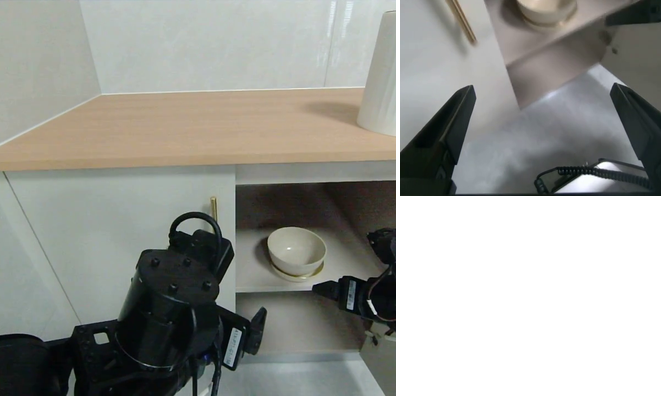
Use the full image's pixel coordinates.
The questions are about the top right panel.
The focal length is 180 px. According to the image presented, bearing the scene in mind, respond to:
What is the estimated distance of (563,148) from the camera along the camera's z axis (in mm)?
728

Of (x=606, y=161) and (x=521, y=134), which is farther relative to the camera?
(x=521, y=134)

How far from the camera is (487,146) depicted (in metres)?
0.72

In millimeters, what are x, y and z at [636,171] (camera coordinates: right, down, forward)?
(272, 187, 470)

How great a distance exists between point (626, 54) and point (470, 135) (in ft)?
1.95

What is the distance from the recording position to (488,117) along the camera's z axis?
1.609ft

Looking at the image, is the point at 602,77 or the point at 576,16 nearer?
the point at 576,16

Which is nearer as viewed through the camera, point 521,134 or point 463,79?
point 463,79

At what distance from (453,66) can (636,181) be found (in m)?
0.49

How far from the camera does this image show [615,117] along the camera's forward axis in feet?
2.48

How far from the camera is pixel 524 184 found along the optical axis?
2.243ft

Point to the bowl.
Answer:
(545,6)

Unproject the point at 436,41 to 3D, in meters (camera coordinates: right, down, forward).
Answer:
(-0.109, -0.066, 0.214)

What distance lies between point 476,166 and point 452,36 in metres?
0.60

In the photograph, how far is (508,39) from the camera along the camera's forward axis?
40.6 cm

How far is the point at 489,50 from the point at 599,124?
61.5cm

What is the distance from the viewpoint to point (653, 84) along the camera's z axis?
626 mm

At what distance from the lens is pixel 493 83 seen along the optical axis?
0.36m
